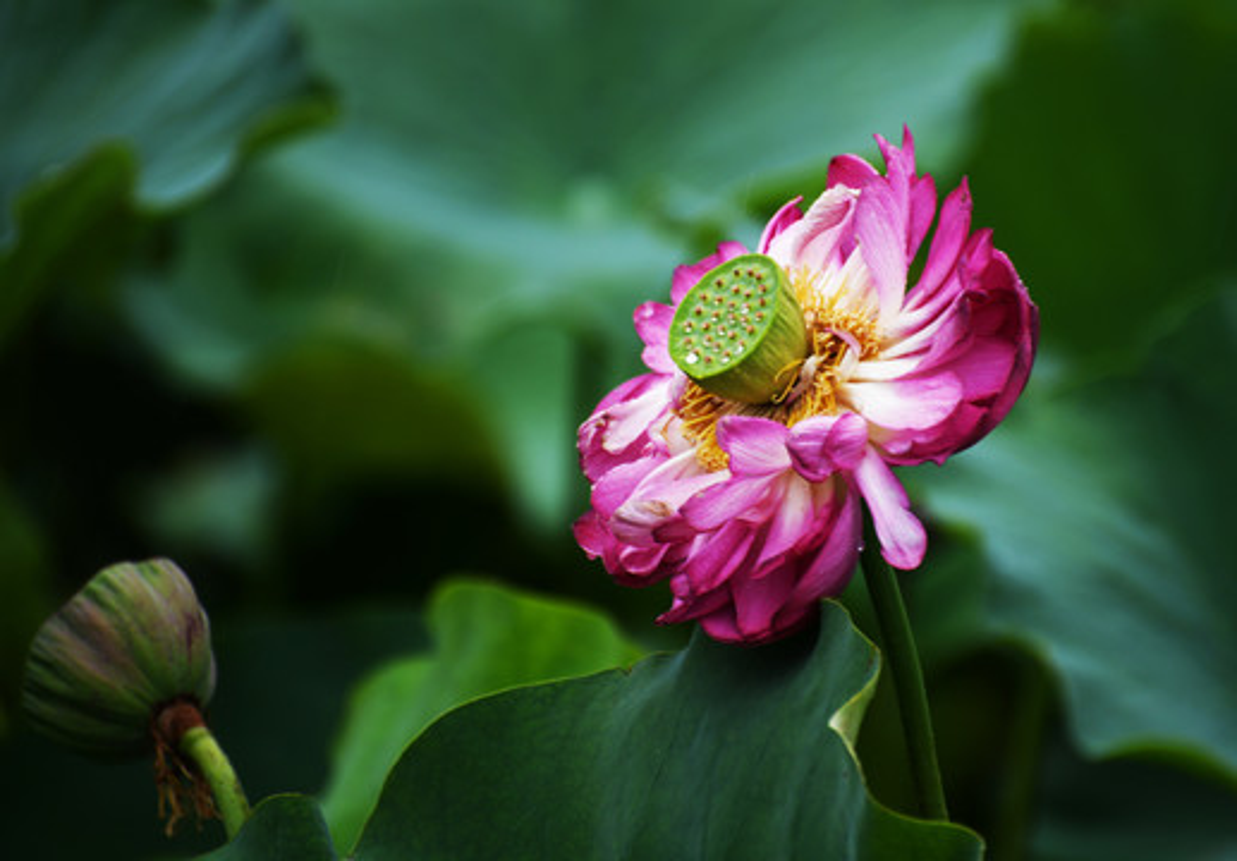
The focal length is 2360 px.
[request] Calculate the distance from the pink petal near x=884, y=242 to pixel x=1207, y=589. No need to be exact.
[reply] 22 in
[request] Estimate how far from the lens the pink petal near x=884, y=242 is. No need to be exact.
[reply] 31 in
[request] Distance from pixel x=675, y=560 to the lotus flower near x=805, y=400? No need to be exact.
[reply] 3 in
[request] Need depth of the green seed pod near x=118, y=658 from the camera. No need to be exact.
[reply] 34 in
[request] What's the camera depth reading for the lotus flower near x=805, y=400? No need to be exact.
[reply] 32 in
[request] How far does the camera sit from the green stem near x=905, y=680? No need to be exact.
[reply] 32 in
[request] Tell me the distance from the viewpoint to pixel x=1111, y=685. No need to be exact.
[reply] 48 in
